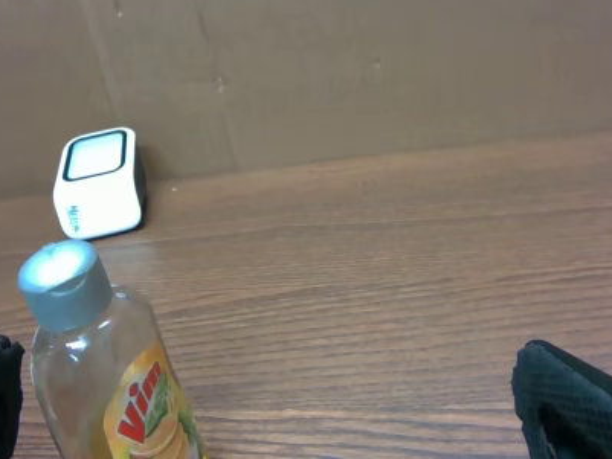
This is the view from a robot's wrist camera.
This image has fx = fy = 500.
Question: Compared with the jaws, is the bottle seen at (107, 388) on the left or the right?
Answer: left

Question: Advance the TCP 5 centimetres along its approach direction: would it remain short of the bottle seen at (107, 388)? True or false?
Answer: true

